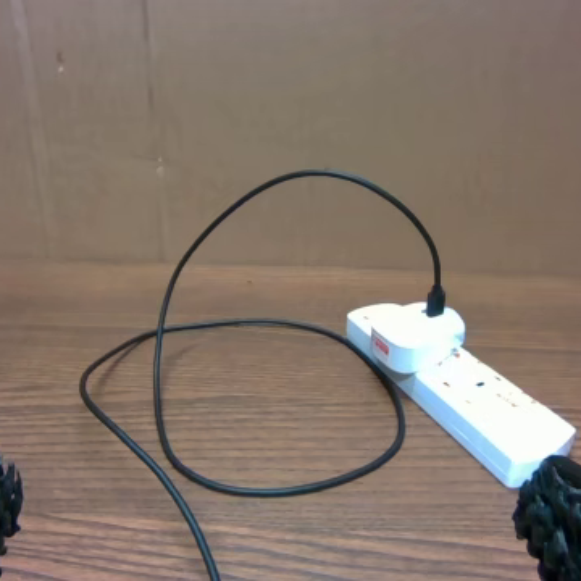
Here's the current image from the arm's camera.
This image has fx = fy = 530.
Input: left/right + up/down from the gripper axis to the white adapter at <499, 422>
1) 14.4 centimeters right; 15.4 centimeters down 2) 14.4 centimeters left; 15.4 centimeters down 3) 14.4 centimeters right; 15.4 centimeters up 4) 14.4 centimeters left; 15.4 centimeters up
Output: 1)
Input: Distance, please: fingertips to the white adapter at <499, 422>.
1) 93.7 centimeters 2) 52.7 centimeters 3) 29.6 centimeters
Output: 3)
